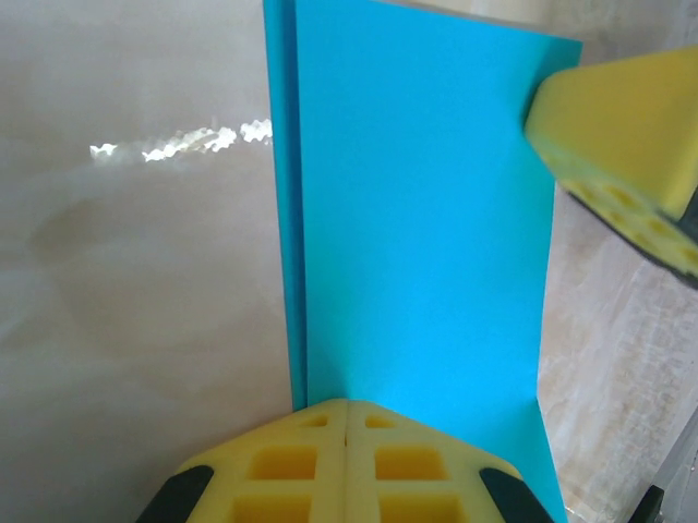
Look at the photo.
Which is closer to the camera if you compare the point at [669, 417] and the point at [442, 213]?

the point at [442, 213]

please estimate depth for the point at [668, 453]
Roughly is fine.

about 16 in

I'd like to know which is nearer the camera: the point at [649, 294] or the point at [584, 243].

the point at [584, 243]

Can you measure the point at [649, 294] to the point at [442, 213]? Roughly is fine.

about 7 in

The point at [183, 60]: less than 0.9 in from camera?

no

